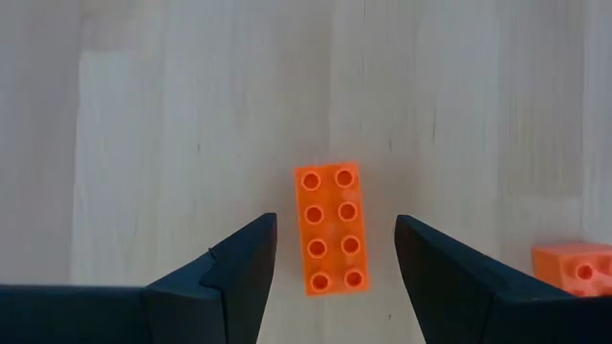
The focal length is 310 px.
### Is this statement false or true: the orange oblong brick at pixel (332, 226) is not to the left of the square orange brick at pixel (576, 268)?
false

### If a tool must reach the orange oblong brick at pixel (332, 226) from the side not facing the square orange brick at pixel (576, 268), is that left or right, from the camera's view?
left

